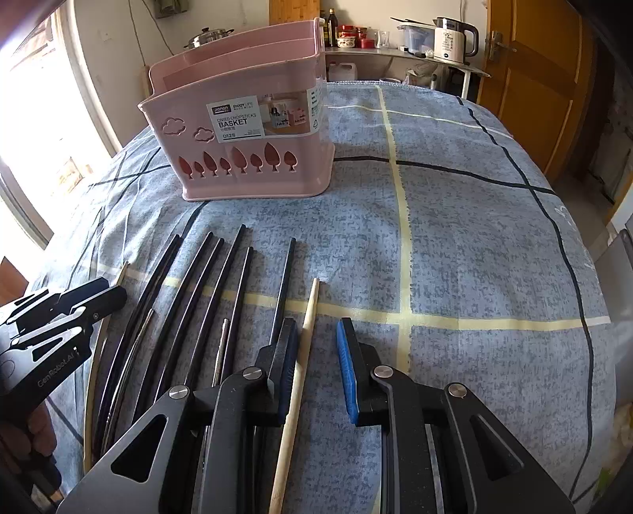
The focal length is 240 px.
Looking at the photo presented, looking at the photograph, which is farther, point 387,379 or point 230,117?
point 230,117

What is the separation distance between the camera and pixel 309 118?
5.58 inches

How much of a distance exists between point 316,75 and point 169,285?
0.18 m

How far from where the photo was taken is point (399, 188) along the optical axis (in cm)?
18.5

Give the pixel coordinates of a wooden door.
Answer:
[534, 71]

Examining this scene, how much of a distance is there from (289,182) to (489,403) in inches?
8.12

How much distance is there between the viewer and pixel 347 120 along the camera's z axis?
0.27 metres

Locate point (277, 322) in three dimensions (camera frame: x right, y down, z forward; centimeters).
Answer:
(-2.1, 3.2, 13.2)

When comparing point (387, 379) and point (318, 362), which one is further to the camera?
point (318, 362)

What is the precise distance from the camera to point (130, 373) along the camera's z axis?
11.7 cm

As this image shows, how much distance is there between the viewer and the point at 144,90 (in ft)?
2.94

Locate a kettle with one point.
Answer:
(455,40)

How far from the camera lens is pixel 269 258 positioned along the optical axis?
6.23 inches

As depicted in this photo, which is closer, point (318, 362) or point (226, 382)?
point (226, 382)

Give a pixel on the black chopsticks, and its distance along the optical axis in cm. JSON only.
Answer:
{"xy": [211, 304], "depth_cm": 14.1}

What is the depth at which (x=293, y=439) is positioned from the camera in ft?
0.31

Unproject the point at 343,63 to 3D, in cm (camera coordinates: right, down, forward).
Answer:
(15.9, -114.2, 101.3)

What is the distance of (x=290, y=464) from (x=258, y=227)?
154 mm

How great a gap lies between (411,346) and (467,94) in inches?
50.11

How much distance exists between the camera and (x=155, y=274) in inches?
6.31
